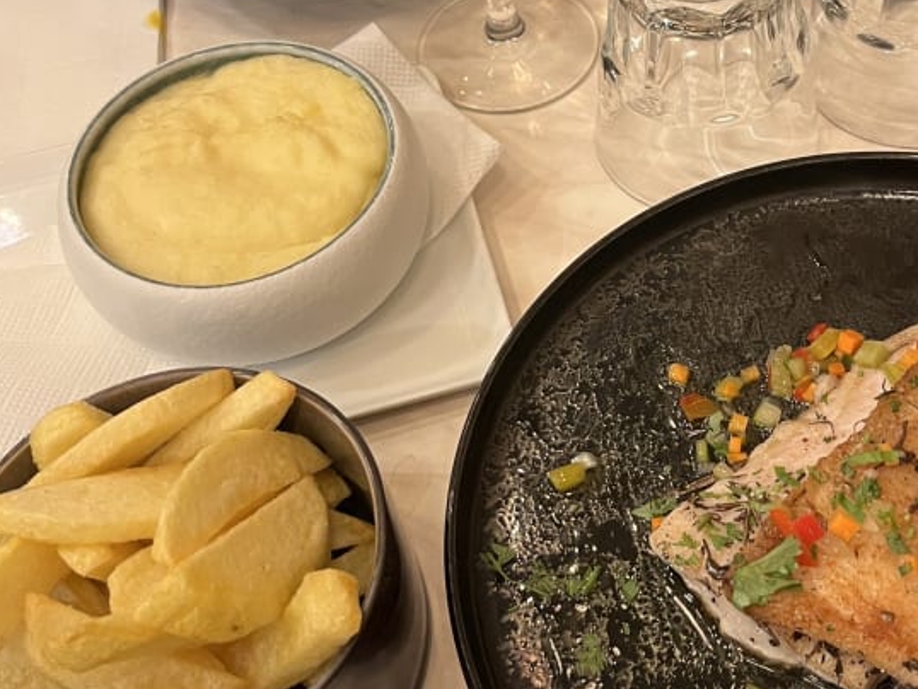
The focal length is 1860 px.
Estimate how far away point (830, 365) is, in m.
0.573
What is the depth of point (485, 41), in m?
0.712
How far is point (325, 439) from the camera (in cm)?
51.2
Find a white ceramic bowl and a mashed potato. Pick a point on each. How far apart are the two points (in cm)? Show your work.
White ceramic bowl: pixel (270, 295), depth: about 55.3 cm
Mashed potato: pixel (234, 169), depth: about 57.9 cm
Difference in the image plane: about 4.2 cm
Depth difference = 57.9 - 55.3 = 2.6 cm
Distance = sqrt(difference in the image plane^2 + depth difference^2) = sqrt(4.2^2 + 2.6^2) = 4.9 cm
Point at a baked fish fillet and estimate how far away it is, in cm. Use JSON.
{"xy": [862, 519], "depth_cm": 52.7}
